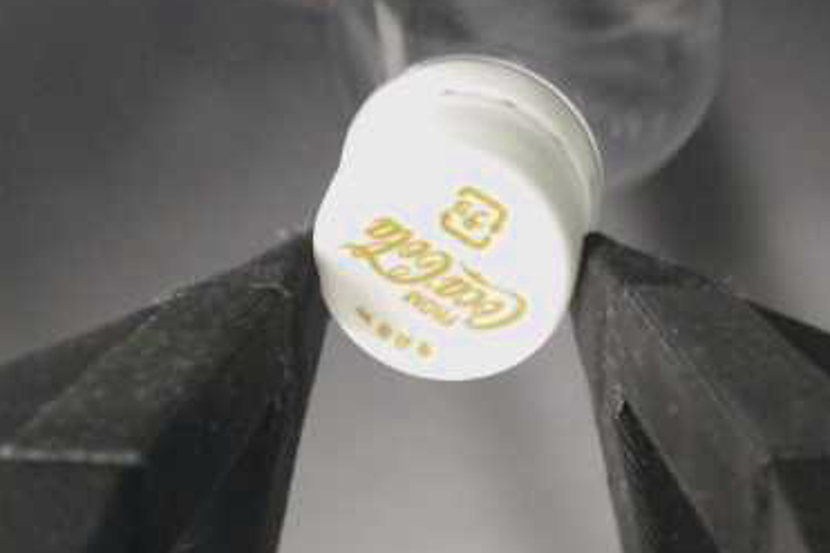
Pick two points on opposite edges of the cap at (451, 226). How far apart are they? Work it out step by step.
Physical size ≈ 3.6 cm
Edges: (412, 374), (497, 58)
Size in pixels = √((497 - 412)² + (374 - 58)²) = 327 px
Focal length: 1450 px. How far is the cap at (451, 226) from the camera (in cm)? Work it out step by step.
Depth = focal length × physical size / size in pixels = 1450 × 3.6 / 327 = 16.0 cm
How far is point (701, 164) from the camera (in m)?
0.345
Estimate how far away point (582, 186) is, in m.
0.157
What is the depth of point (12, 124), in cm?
36.7
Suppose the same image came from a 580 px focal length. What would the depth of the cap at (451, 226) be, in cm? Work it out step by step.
Depth = focal length × physical size / size in pixels = 580 × 3.6 / 327 = 6.4 cm
